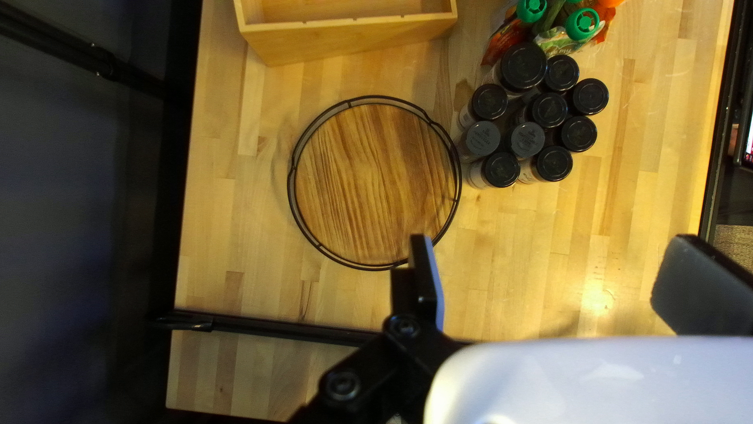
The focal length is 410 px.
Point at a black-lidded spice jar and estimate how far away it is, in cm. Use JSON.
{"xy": [495, 170], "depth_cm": 50.0}
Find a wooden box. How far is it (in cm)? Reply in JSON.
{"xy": [294, 30], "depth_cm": 48.9}
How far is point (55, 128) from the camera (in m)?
0.561
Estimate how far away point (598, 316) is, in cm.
61.5
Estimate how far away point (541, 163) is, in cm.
49.9
